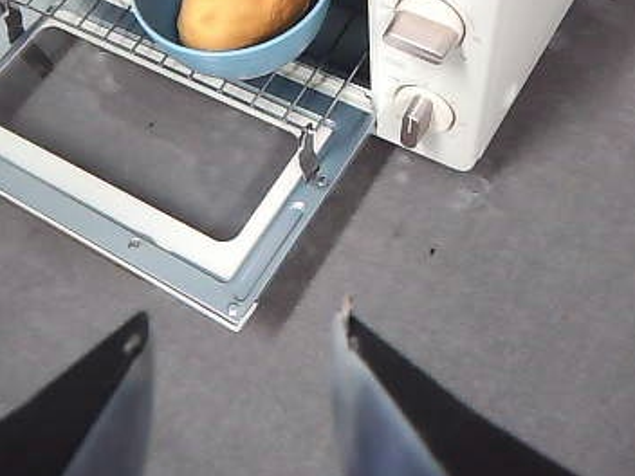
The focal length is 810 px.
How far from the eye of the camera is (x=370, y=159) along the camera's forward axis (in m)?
0.55

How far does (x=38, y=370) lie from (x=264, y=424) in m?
0.14

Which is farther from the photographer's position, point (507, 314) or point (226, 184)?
point (226, 184)

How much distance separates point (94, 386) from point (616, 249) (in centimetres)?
45.4

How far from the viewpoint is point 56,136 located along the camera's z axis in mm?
577

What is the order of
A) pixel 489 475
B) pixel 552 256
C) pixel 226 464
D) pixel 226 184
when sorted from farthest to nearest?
pixel 226 184 > pixel 552 256 > pixel 226 464 > pixel 489 475

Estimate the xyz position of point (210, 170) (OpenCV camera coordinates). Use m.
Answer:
(-0.074, -0.047, 0.555)

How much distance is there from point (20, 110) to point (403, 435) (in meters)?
0.56

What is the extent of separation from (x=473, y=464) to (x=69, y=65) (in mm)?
579

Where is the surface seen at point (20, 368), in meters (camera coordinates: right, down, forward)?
(-0.184, 0.081, 0.498)

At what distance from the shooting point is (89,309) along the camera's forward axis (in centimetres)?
51.5

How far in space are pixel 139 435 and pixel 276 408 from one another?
0.36 m

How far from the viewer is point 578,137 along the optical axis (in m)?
0.54

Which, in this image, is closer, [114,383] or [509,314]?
[114,383]

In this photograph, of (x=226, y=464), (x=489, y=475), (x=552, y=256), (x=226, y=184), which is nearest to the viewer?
(x=489, y=475)

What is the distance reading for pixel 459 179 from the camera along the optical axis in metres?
0.54

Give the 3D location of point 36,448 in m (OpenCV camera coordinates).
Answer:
(-0.030, 0.022, 0.086)

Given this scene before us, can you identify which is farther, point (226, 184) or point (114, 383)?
point (226, 184)

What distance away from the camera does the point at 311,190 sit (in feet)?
1.63

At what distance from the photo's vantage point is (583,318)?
0.49 meters

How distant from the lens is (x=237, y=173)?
55.2 cm

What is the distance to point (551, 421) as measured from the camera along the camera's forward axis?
1.523ft

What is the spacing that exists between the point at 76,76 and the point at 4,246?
5.77 inches
